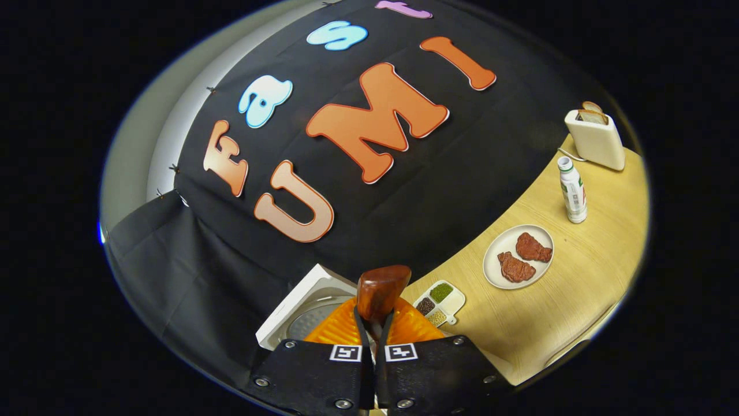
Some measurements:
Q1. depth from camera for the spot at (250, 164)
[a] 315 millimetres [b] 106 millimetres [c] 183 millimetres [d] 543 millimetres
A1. [d]

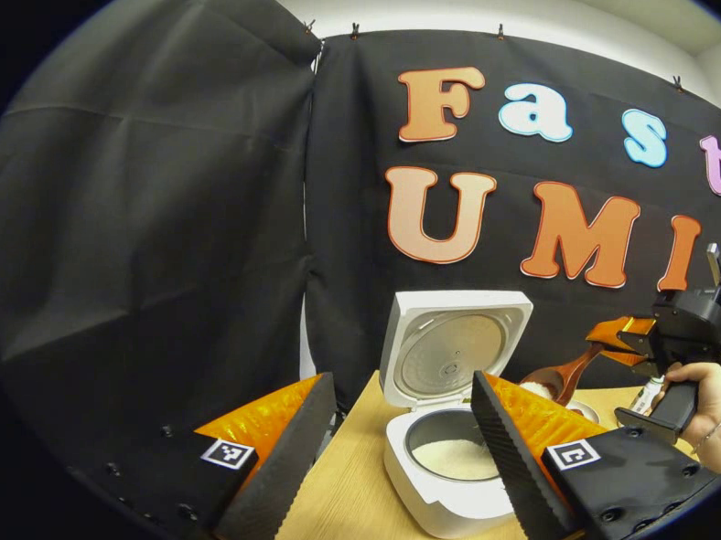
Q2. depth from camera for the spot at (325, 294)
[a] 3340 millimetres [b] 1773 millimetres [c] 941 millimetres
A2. [c]

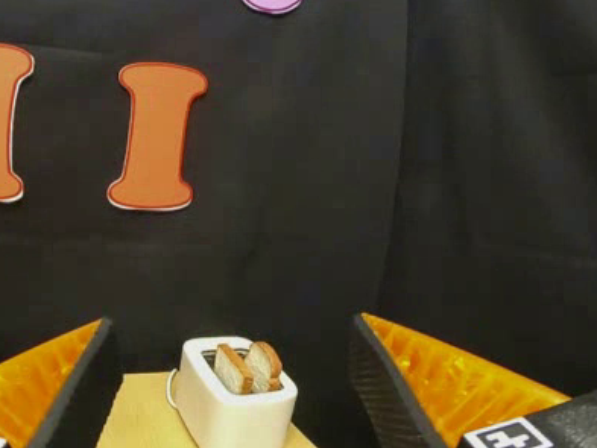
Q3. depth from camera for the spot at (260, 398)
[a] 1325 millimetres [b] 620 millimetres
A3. [b]

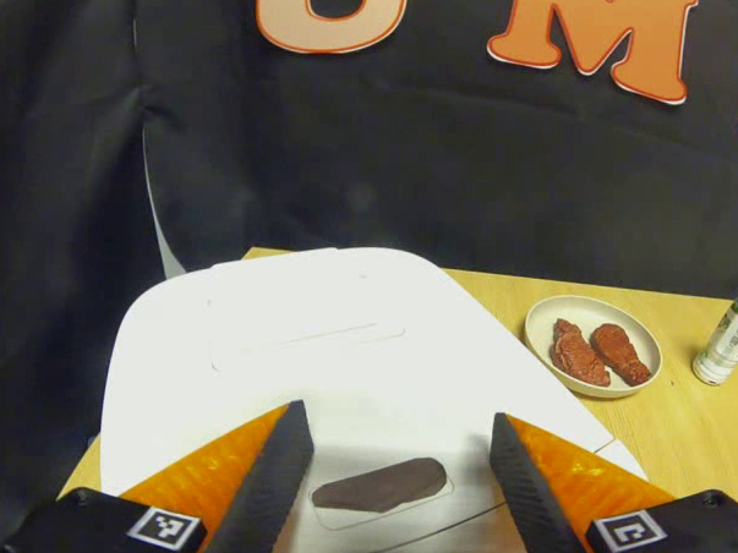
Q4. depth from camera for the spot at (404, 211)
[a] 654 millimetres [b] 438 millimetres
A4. [a]

